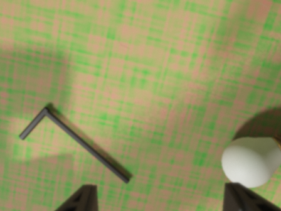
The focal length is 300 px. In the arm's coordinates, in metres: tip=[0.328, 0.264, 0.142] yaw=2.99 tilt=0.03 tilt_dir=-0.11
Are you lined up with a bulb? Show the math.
Bulb: pixel (255, 158)
Going straight down, the gripper lands at: (153, 140)
Offset right in the image ≈ 0.052 m
Offset up in the image ≈ 0.000 m
Image right, in the arm's axes = (cos(yaw), sin(yaw)) = (cos(2.99), sin(2.99)) = (-0.989, 0.151)
Image up, in the arm's axes = (-sin(yaw), cos(yaw)) = (-0.151, -0.989)
Move = offset right × image right + offset up × image up = 0.052 × (-0.989, 0.151) + 0.000 × (-0.151, -0.989) = (-0.051, 0.008) m
New position = tip + move = (0.328, 0.264) + (-0.051, 0.008) = (0.277, 0.272) m
Distance to move = √((-0.051)² + 0.008²) = 0.052 m
Lined up (within 0.02 m)? 0.052 ≥ 0.02, so no
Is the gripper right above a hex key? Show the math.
Hex key: pixel (74, 137)
Going straight down, the gripper lands at: (153, 140)
Offset right in the image ≈ -0.046 m
Offset up in the image ≈ 0.003 m
Image right, in the arm's axes = (cos(yaw), sin(yaw)) = (cos(2.99), sin(2.99)) = (-0.989, 0.151)
Image up, in the arm's axes = (-sin(yaw), cos(yaw)) = (-0.151, -0.989)
Move = offset right × image right + offset up × image up = -0.046 × (-0.989, 0.151) + 0.003 × (-0.151, -0.989) = (0.045, -0.010) m
New position = tip + move = (0.328, 0.264) + (0.045, -0.010) = (0.373, 0.254) m
Distance to move = √(0.045² + (-0.010)²) = 0.046 m
Lined up (within 0.02 m)? 0.046 ≥ 0.02, so no
